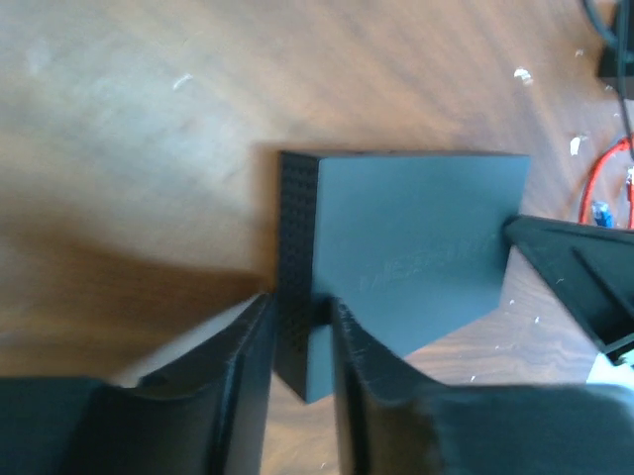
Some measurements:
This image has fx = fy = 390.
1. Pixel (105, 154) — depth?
11.0cm
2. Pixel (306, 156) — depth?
13.3cm
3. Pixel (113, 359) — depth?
12.7cm
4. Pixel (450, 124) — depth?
20.9cm
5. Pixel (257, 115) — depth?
13.6cm
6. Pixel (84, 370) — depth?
12.2cm
